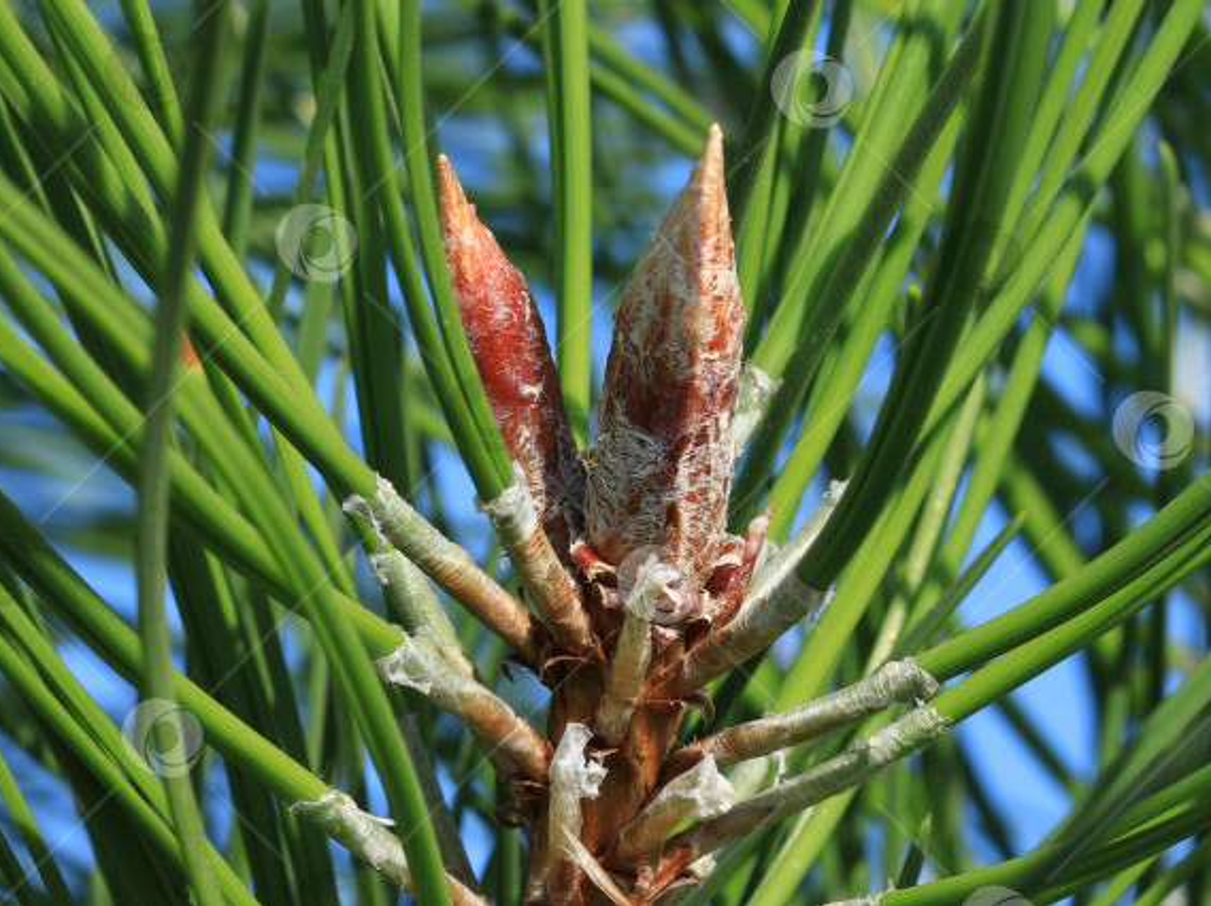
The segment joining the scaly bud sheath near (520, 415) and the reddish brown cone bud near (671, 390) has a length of 0.8 cm.
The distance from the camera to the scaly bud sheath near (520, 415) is 10.4 cm.
